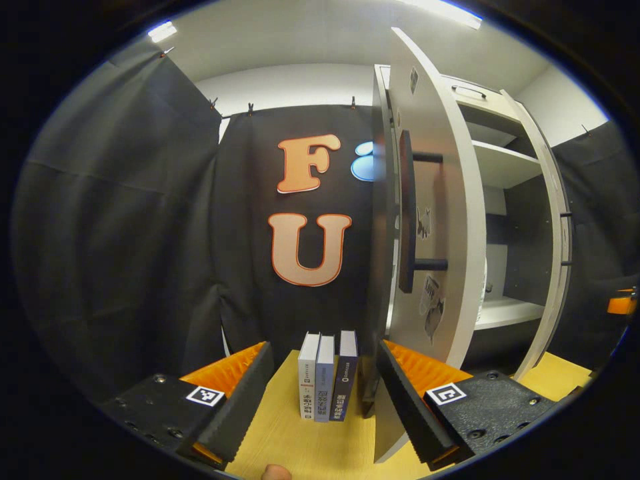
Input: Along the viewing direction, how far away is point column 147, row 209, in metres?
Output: Maybe 0.431 m.
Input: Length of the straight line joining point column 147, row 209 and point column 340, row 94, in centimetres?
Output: 114.1 cm or so.
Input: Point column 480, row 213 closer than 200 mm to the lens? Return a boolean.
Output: True
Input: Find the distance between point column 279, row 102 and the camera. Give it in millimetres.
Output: The camera is 983 mm from point column 279, row 102.
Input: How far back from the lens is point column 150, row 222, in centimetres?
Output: Around 44.8 cm.
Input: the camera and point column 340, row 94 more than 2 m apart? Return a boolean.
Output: False
